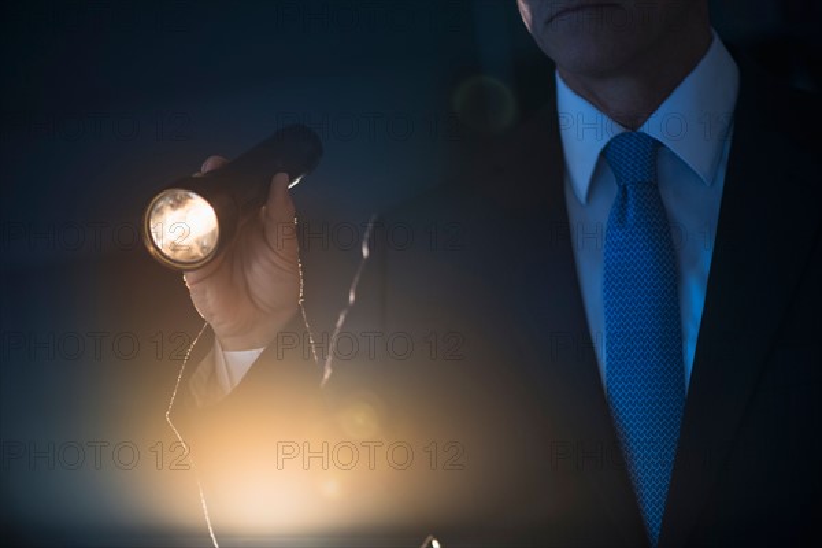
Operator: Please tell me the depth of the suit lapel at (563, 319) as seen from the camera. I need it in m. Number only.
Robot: 1.037
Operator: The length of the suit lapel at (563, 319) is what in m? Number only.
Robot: 0.367
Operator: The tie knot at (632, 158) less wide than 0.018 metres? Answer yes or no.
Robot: no
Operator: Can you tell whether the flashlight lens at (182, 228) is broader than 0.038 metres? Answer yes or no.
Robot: yes
